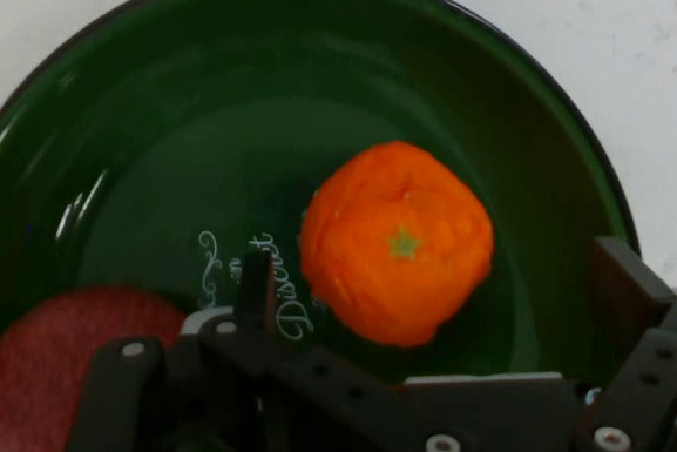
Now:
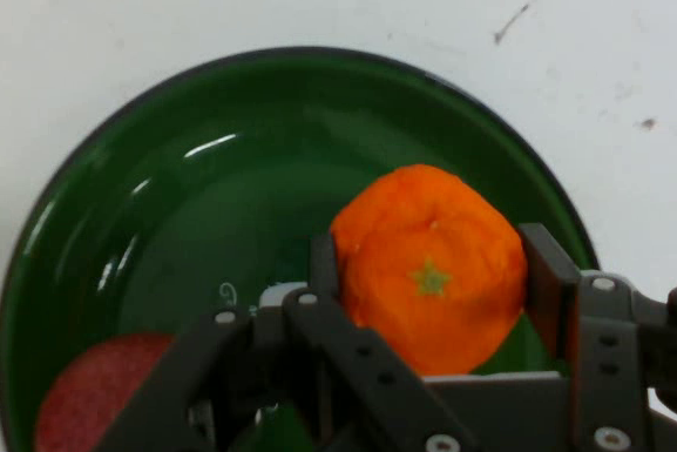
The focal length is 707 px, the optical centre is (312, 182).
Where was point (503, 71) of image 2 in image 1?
[531, 2]
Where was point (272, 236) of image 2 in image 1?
[261, 179]
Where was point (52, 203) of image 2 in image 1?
[6, 129]
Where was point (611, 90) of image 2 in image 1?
[650, 30]
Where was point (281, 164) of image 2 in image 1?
[273, 98]
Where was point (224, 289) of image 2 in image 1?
[204, 238]
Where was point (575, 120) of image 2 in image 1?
[608, 62]
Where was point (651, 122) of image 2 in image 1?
out of view
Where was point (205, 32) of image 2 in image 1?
out of view
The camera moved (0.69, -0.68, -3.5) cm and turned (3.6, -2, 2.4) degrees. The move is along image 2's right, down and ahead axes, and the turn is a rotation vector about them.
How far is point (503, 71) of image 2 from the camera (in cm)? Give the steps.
Same point in image 1: (531, 2)
Lens distortion: small
Without the rotation = (531, 2) rotated by (-3.6, 2, -2.4) degrees = (548, 37)
Shift in x = 548 - 503 = 45 px
Pixels from centre = 548 - 312 = 236 px
Depth = (focal length * move right - pixels from centre * move ahead) / shift = (707 * 0.69 - 236 * (-3.5)) / 45 = (487.83 - (-826)) / 45 = 1313.83 / 45 = 29.2 cm
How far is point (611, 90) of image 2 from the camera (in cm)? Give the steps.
Same point in image 1: (650, 30)
Lens distortion: small
Without the rotation = (650, 30) rotated by (-3.6, 2, -2.4) degrees = (671, 59)
Shift in x = 671 - 611 = 60 px
Pixels from centre = 671 - 312 = 359 px
Depth = (focal length * move right - pixels from centre * move ahead) / shift = (707 * 0.69 - 359 * (-3.5)) / 60 = (487.83 - (-1256.5)) / 60 = 1744.33 / 60 = 29.1 cm
